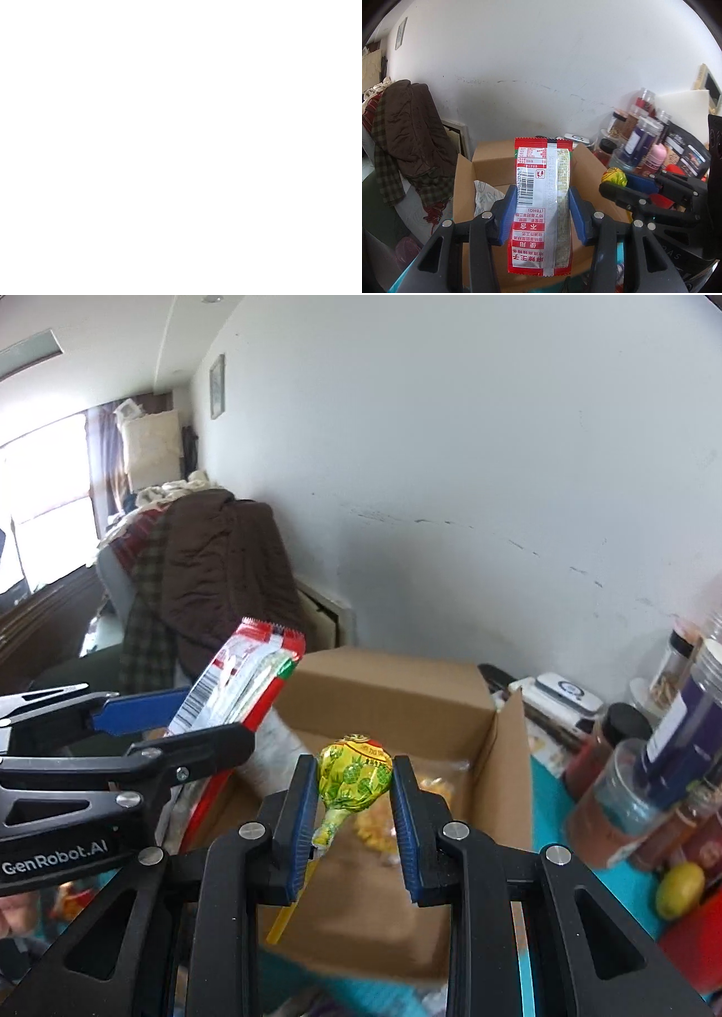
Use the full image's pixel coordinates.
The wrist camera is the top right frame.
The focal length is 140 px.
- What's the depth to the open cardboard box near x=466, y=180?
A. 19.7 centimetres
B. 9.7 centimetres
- A. 19.7 centimetres
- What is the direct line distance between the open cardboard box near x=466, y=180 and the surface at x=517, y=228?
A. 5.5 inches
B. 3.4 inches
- A. 5.5 inches
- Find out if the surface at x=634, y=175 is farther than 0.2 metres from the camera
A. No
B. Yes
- A. No
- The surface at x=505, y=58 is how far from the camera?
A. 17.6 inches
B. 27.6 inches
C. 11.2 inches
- A. 17.6 inches
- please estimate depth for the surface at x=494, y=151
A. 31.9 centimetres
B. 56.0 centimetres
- A. 31.9 centimetres
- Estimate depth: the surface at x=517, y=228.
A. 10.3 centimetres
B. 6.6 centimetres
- A. 10.3 centimetres
